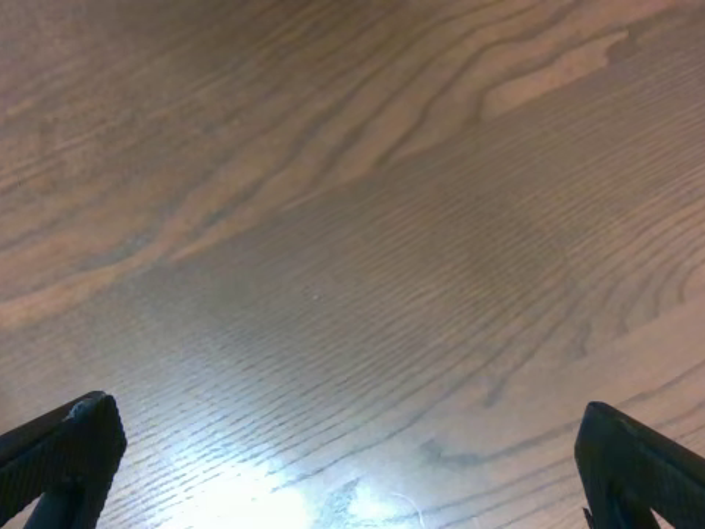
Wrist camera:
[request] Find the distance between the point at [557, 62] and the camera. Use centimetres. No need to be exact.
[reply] 32
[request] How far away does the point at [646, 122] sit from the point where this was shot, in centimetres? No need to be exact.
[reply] 33
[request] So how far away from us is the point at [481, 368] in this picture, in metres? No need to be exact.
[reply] 0.32
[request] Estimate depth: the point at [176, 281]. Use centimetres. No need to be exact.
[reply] 29
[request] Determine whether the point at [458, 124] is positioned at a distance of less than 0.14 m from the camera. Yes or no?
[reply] No.
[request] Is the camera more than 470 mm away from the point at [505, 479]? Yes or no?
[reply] No.
